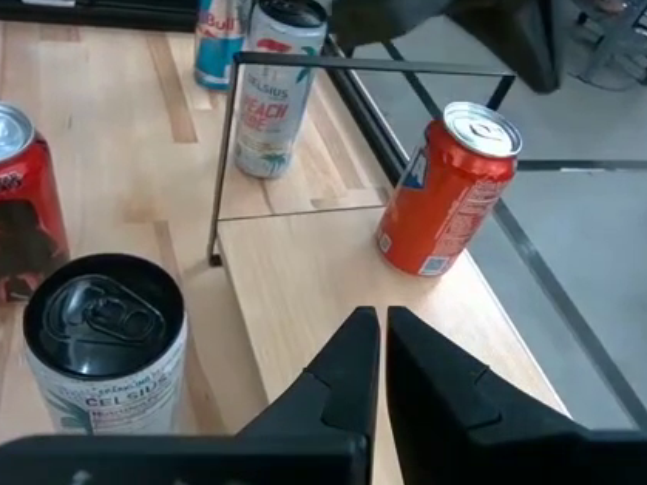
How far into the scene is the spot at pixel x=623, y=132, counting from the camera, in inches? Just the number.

102.7

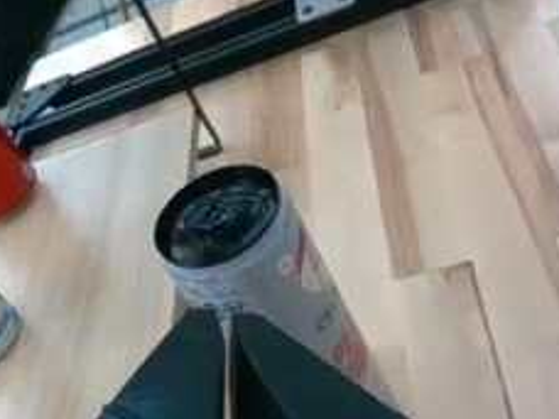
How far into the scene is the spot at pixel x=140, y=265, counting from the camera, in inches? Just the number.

19.3

